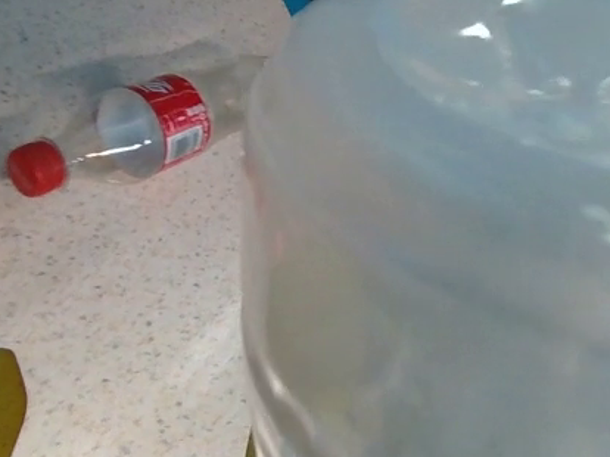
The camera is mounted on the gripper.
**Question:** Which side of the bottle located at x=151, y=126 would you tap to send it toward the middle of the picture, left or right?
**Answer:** Left.

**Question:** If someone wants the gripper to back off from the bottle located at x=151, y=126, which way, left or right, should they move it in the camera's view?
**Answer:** Right.

